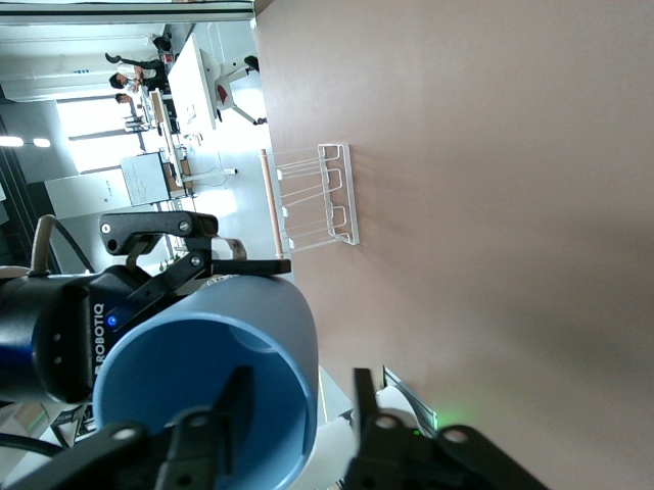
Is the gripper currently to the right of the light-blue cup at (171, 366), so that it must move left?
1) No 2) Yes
2
